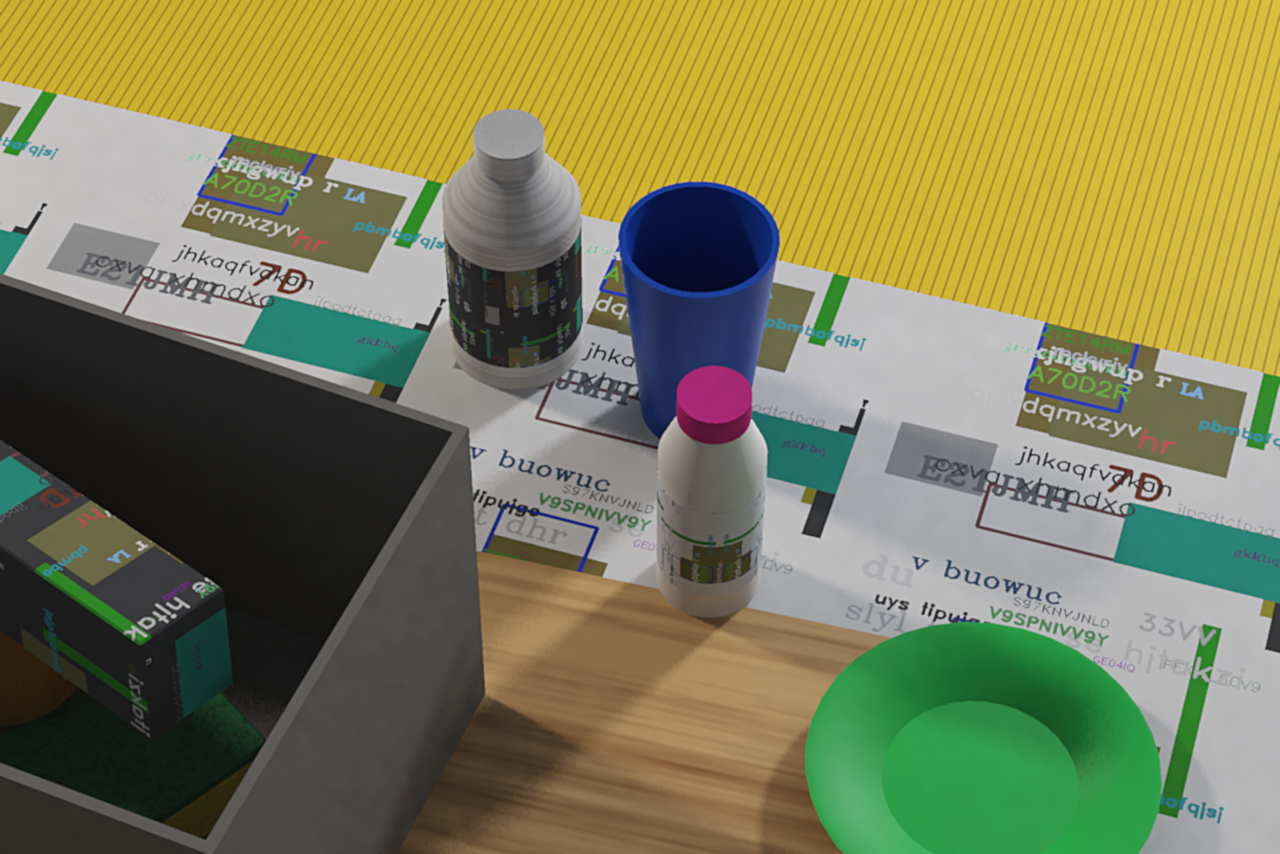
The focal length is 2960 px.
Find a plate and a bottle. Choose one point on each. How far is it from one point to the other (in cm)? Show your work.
Plate: pixel (981, 749), depth: about 119.8 cm
Bottle: pixel (513, 257), depth: about 126.3 cm
Gap across the image: about 28.0 cm
Depth gap = 126.3 - 119.8 = 6.5 cm
Straight-line distance = sqrt(gap across the image^2 + depth gap^2) = sqrt(28.0^2 + 6.5^2) = 28.7 cm
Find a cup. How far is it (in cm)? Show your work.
Position in the image: (694, 258)
Opposite edges: (628, 316), (769, 296)
Span in pixels = sqrt((769 - 628)^2 + (316 - 296)^2) = 142 px
Actual span: about 6.1 cm
Distance = focal length * actual span / span in pixels = 2960 * 6.1 / 142 = 127.2 cm
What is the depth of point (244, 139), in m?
1.43
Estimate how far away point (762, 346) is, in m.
1.35
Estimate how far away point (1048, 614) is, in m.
1.25
